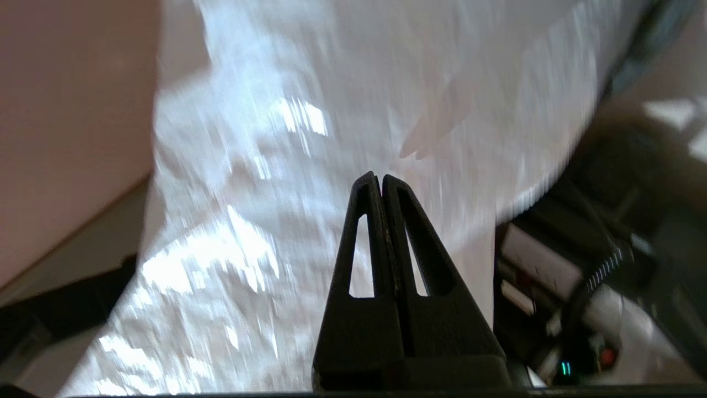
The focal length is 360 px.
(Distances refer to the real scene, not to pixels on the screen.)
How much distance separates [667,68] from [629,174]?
0.443 ft

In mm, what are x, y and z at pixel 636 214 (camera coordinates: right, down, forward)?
(366, 21, 460)

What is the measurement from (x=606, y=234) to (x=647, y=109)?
218mm

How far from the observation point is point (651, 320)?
0.374 meters

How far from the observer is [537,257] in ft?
1.480

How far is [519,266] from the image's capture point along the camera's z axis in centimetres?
49.7

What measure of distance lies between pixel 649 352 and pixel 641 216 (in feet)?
0.559

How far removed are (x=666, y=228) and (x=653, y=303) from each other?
0.530 ft

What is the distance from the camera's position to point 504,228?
0.474 metres

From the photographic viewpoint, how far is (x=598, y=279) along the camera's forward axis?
1.291ft

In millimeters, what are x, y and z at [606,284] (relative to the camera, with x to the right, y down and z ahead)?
(279, 95, 392)

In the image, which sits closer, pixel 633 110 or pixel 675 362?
pixel 675 362

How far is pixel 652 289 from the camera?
0.380 metres

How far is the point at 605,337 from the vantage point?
448 millimetres

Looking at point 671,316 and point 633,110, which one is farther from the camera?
point 633,110

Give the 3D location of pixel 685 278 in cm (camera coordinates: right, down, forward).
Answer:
(36.6, 8.9, 39.1)

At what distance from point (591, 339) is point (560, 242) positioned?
0.161 metres

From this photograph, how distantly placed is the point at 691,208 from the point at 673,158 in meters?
0.086

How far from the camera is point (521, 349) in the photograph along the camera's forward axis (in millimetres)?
452

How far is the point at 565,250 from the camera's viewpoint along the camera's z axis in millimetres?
413
